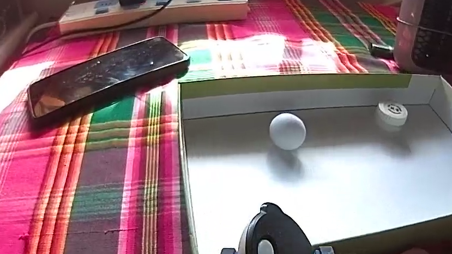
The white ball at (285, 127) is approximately 2.5 cm in width.
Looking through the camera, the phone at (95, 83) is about 26.7 cm away.
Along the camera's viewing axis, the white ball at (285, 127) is 22.9 cm out.
